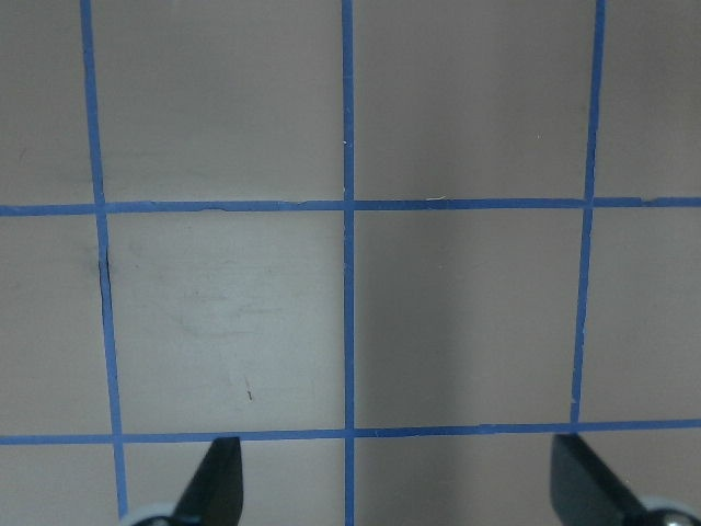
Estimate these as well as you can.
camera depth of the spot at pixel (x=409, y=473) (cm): 54
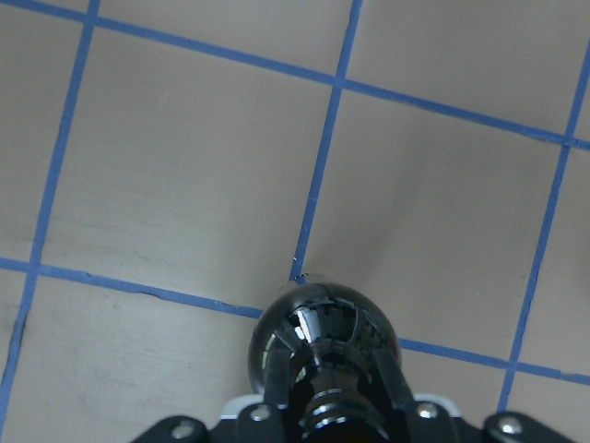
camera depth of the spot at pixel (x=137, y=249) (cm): 41
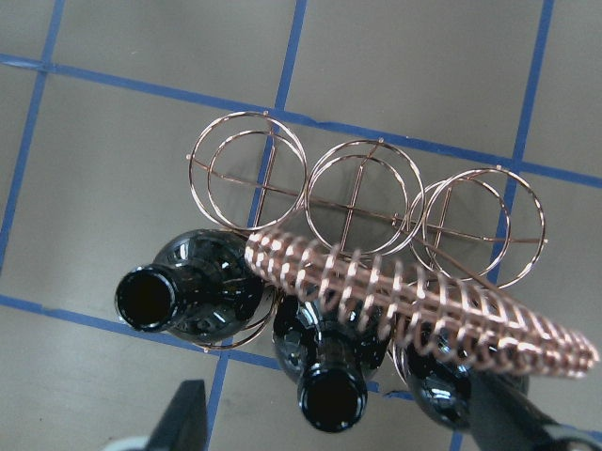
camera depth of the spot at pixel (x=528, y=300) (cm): 42
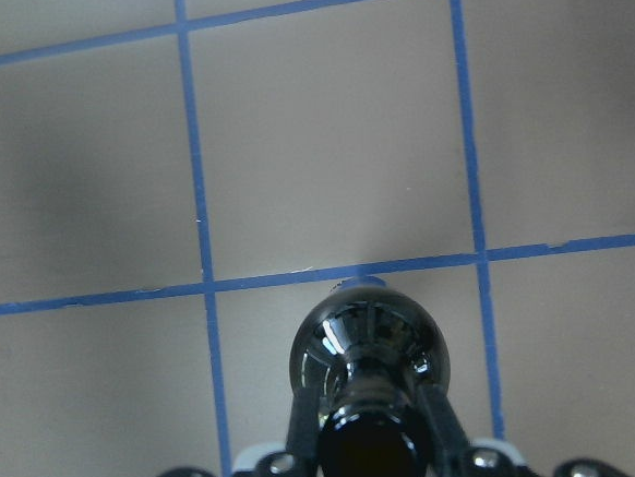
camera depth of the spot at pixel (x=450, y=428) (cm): 13
